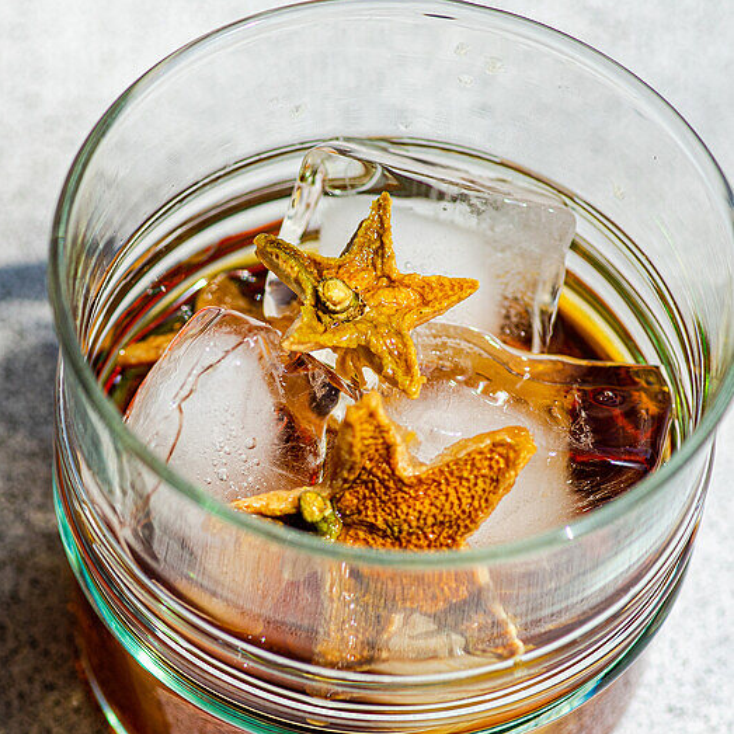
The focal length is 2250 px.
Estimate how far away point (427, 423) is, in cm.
28.3
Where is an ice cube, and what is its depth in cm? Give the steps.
Location: (438, 232)
Endpoints: (295, 185), (562, 278)
Span in pixels = sqrt((562 - 295)^2 + (278 - 185)^2) = 283 px
Physical span ≈ 3.7 cm
Distance from the camera = focal length * physical span / span in pixels = 2250 * 3.7 / 283 = 29.4 cm
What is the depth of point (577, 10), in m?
0.391
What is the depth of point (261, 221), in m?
0.316
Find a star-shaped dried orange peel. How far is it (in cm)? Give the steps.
Location: (400, 486)
Endpoints: (233, 504), (531, 458)
Span in pixels = sqrt((531 - 233)^2 + (504 - 458)^2) = 302 px
Physical span ≈ 3.5 cm
Distance from the camera = focal length * physical span / span in pixels = 2250 * 3.5 / 302 = 26.1 cm
